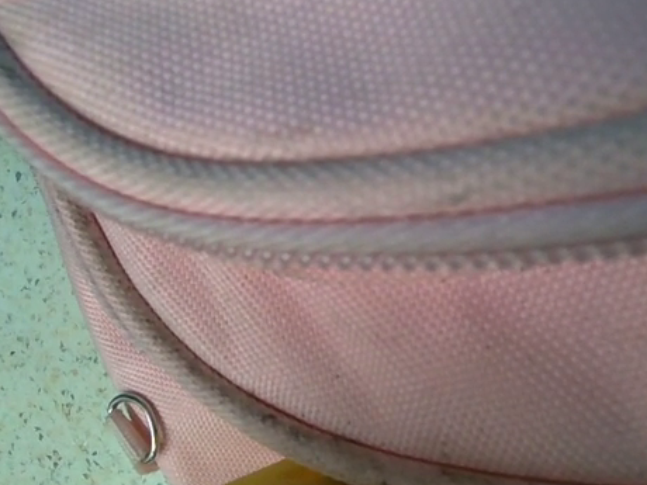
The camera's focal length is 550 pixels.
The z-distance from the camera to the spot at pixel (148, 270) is 7.2 centimeters.
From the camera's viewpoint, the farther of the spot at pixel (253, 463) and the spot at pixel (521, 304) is the spot at pixel (253, 463).
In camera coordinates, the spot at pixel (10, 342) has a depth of 23.2 centimeters.
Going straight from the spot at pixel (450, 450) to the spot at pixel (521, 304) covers 2.0 centimeters.
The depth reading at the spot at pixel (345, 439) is 6.3 centimeters.
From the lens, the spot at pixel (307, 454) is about 6.4 centimeters away.
